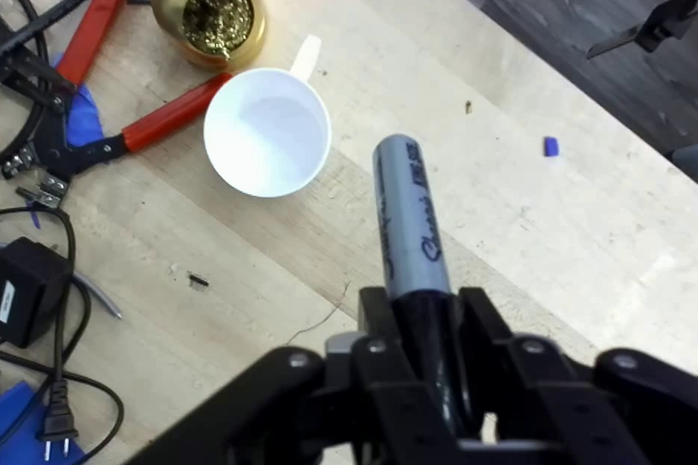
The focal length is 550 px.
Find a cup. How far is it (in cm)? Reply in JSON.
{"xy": [267, 134], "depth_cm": 32.5}
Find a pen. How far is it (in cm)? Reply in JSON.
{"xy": [410, 215], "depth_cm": 18.4}
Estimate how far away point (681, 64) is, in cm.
119.6
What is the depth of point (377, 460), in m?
0.09
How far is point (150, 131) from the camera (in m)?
0.38
